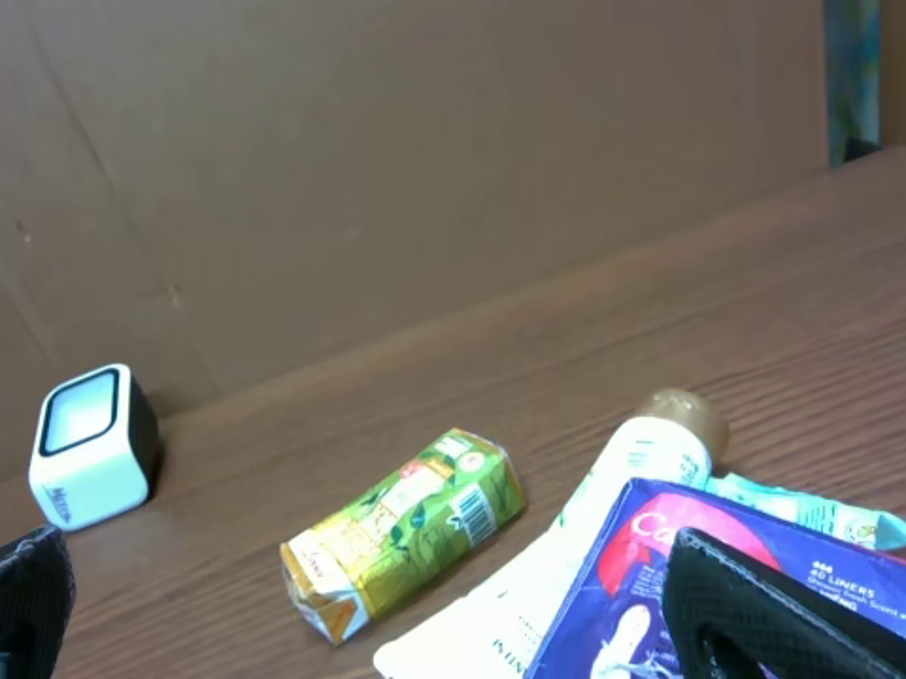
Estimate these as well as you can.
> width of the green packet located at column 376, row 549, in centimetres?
6.3 cm
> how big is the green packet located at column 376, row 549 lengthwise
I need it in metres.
0.135 m
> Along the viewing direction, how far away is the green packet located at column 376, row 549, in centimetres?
32.5 cm
